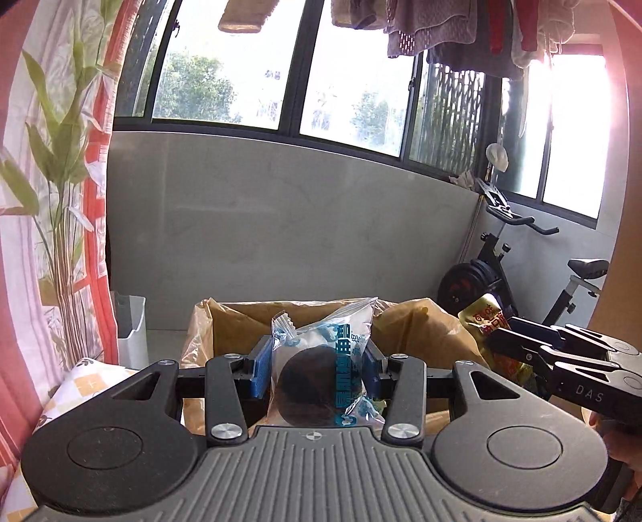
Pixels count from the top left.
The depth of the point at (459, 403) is 7.5 cm.
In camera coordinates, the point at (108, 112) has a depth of 48.6 cm.
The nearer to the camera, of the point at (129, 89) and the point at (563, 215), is the point at (129, 89).
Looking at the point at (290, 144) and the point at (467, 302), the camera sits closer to the point at (290, 144).
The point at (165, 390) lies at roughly 7.5 cm from the camera.
